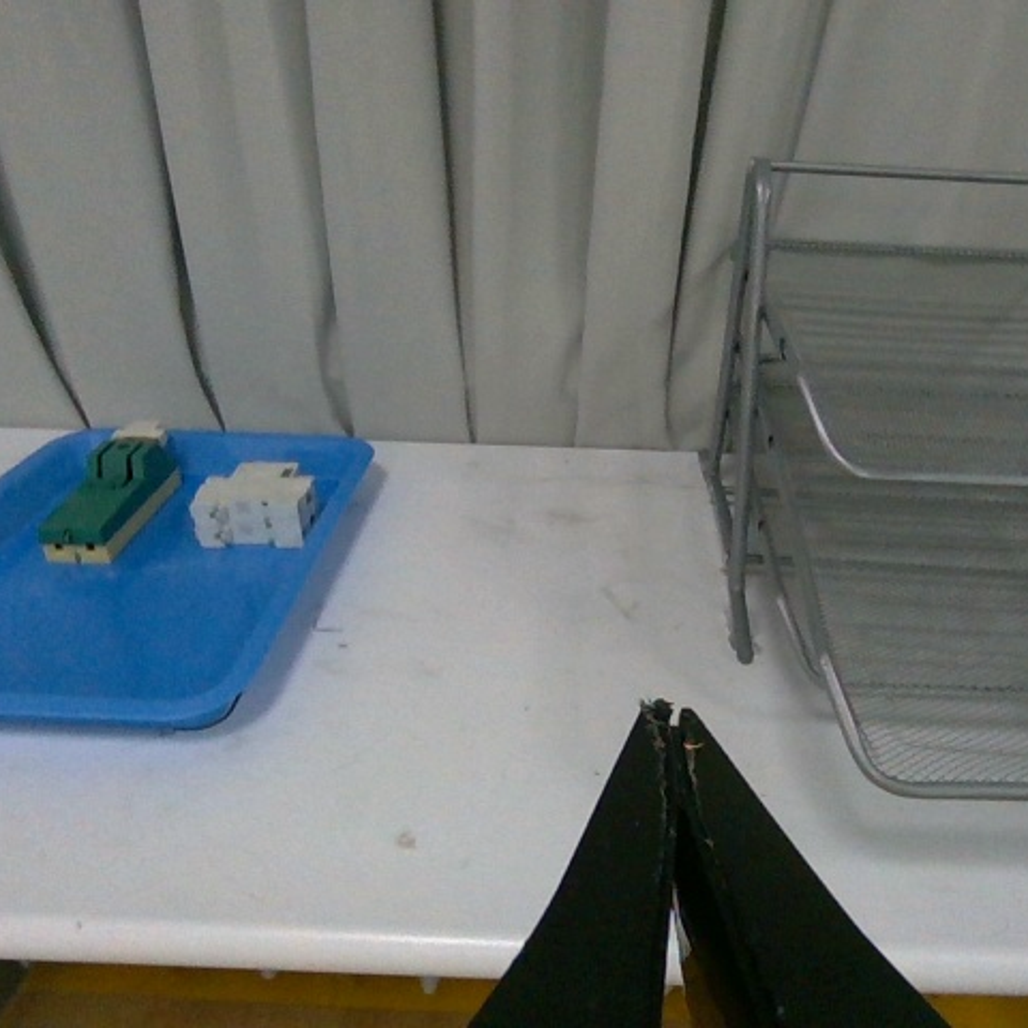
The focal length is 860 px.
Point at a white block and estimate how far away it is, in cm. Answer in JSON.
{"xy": [249, 506], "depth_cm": 60.5}
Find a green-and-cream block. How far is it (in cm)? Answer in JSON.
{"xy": [108, 491], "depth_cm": 62.6}
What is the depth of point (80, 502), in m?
0.614
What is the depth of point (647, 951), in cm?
6.4
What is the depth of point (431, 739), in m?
0.451
